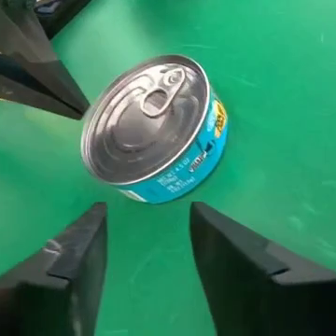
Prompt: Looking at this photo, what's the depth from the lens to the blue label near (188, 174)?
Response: approximately 0.155 metres

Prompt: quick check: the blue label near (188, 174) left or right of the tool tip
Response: right

